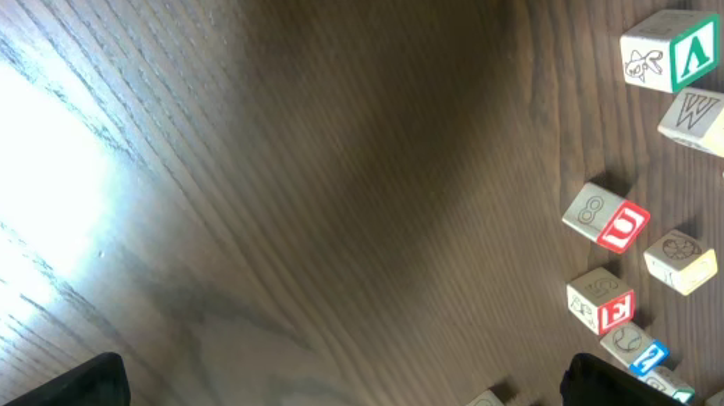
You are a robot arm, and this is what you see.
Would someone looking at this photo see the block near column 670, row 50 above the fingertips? Yes
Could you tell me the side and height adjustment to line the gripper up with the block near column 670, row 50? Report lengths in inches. Right: 6.6 inches, up: 2.0 inches
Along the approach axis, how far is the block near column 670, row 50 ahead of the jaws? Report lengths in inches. ~6.7 inches
